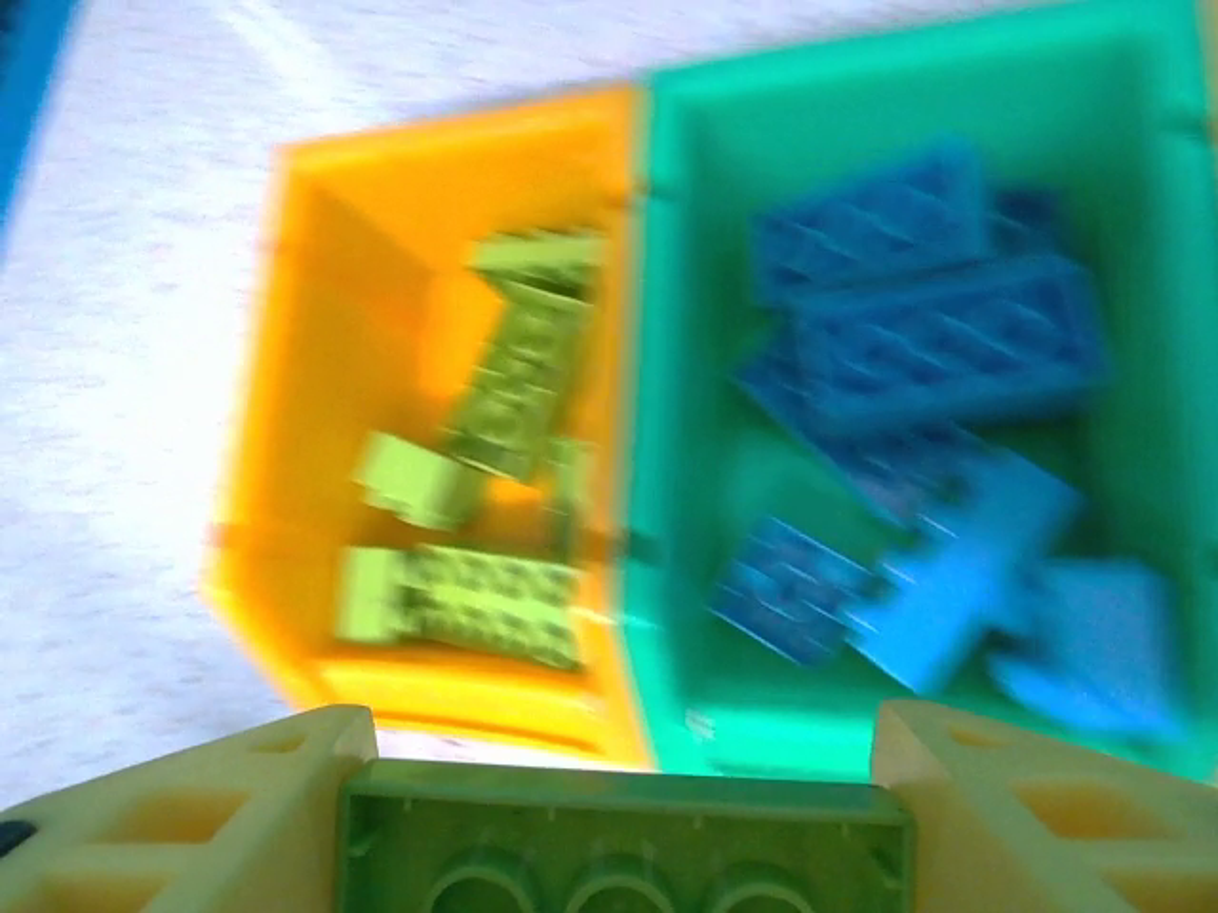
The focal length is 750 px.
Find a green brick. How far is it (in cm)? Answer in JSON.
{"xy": [619, 847], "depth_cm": 7.4}
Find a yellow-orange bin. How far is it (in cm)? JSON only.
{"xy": [341, 381], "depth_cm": 24.6}
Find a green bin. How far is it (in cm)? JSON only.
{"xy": [707, 288], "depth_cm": 20.0}
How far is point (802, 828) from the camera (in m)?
0.073
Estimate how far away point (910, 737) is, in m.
0.083
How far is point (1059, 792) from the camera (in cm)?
6.9
